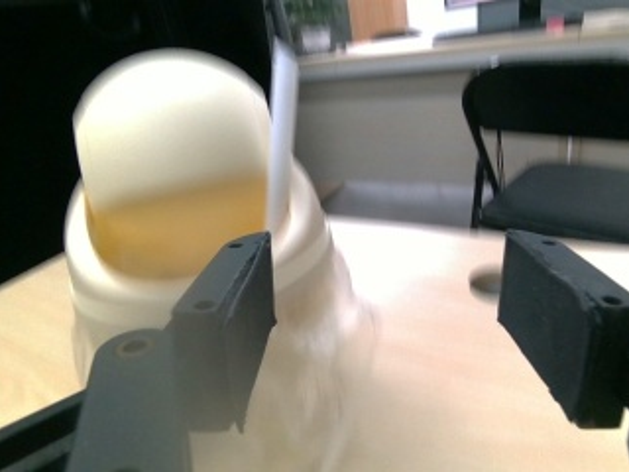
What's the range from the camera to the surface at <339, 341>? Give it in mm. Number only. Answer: 213
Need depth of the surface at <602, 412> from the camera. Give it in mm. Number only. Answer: 70
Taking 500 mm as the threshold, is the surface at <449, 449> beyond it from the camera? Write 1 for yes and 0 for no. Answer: 0
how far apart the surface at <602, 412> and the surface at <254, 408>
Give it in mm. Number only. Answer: 164
